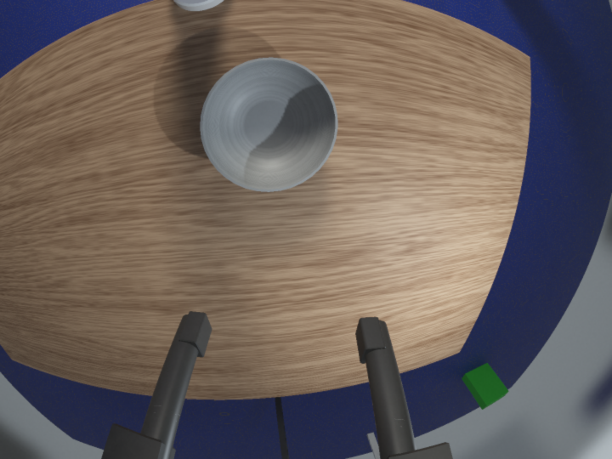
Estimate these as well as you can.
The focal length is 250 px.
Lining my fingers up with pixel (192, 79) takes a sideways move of 137 mm to the left.
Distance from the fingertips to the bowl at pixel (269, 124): 270 mm.
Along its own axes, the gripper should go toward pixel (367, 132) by 101 mm to the right and 48 mm up.
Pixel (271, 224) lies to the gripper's left.
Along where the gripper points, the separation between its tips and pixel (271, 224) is 247 mm.
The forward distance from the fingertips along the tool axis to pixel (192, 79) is 257 mm.
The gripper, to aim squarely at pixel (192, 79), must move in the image up.
